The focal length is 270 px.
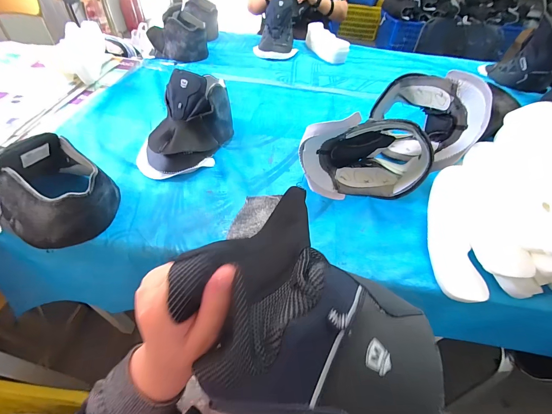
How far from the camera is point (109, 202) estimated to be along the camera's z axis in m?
0.531

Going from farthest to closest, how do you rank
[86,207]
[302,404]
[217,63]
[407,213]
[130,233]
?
[217,63], [407,213], [130,233], [86,207], [302,404]

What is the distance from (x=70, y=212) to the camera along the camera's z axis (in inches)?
17.75

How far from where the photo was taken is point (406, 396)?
0.573 feet

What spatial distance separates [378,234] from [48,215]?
0.599 metres

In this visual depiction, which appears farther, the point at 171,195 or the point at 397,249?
the point at 171,195

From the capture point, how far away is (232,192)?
0.611 metres

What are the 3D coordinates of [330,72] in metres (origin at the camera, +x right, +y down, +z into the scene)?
(0.218, -0.538, 1.078)

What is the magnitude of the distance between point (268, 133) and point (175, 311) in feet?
2.215

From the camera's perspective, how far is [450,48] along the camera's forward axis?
5.504ft

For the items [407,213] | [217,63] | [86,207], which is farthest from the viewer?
[217,63]

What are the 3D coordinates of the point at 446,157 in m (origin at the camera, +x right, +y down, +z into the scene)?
(0.385, -0.111, 0.611)

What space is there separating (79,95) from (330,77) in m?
0.870

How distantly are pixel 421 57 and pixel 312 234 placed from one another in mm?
1116

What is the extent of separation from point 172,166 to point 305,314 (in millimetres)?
564

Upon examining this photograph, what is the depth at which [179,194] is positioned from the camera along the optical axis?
607 millimetres

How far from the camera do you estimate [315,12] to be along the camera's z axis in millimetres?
1562

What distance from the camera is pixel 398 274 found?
0.509 meters

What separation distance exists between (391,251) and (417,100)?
1.347 feet

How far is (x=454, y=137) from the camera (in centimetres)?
60.8

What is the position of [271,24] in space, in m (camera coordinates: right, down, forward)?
(-0.020, -0.762, 1.131)

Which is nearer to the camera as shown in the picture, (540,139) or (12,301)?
(540,139)

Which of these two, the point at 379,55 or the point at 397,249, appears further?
the point at 379,55
